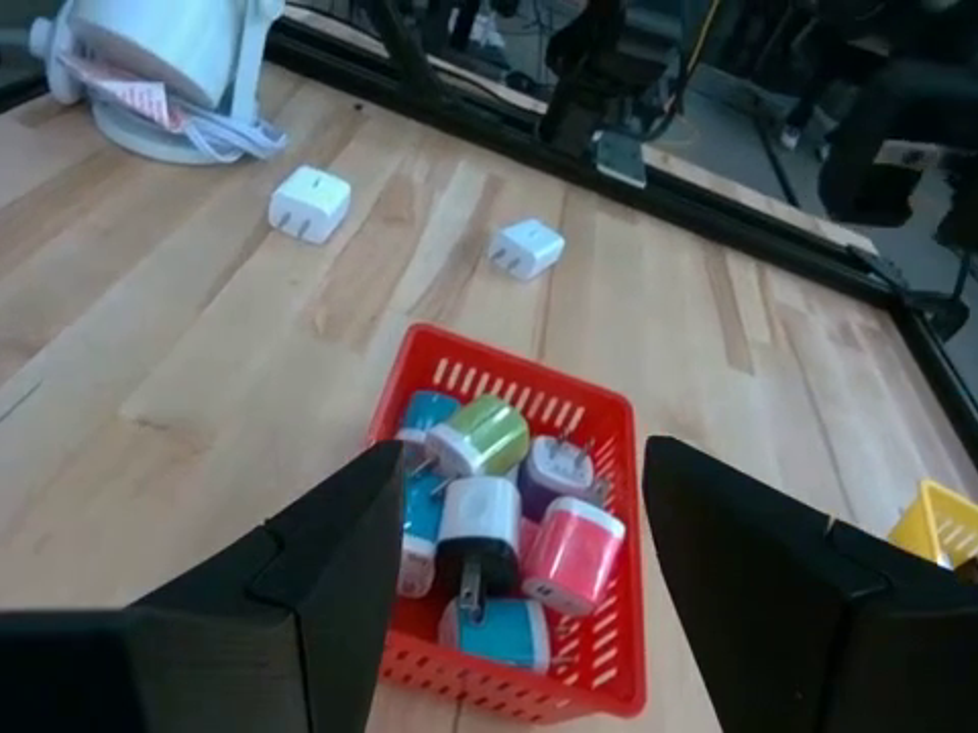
**Question:** Would taping a card over the left half of the image leave the white plug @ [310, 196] mostly uncovered?
**Answer:** no

**Question:** Assuming x increases rightward, does the white plug have a smaller x-coordinate than the image's centre pixel?
**Answer:** yes

